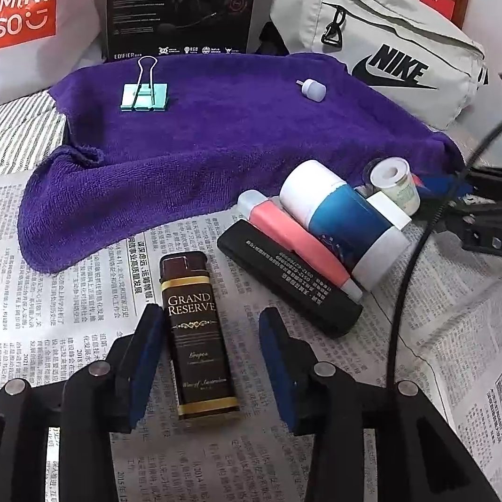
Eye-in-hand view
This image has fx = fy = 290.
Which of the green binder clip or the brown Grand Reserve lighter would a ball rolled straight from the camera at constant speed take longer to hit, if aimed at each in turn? the green binder clip
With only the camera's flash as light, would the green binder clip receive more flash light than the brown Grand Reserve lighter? no
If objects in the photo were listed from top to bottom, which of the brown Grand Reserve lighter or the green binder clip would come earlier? the green binder clip
